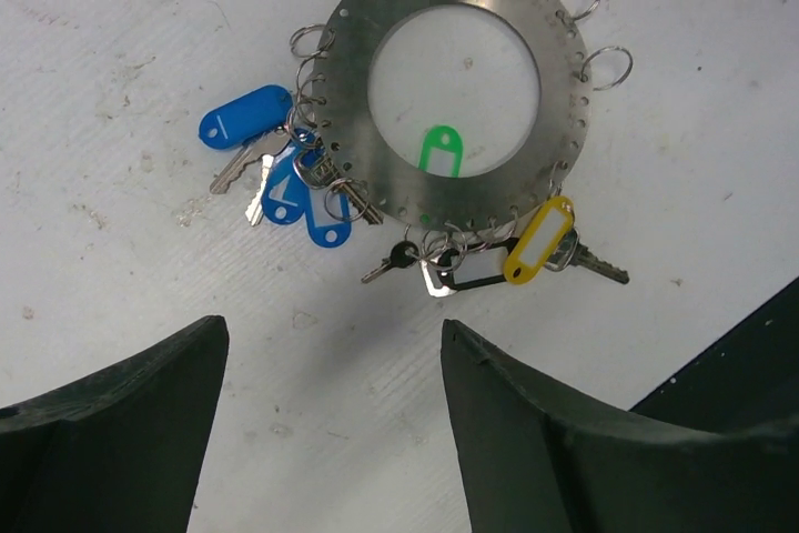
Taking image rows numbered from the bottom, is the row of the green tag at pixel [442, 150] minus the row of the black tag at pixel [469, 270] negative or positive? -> positive
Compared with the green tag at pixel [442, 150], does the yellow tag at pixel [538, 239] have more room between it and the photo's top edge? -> yes
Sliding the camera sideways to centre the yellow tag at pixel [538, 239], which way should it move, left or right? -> right
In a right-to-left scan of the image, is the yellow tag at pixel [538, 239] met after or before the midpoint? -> before
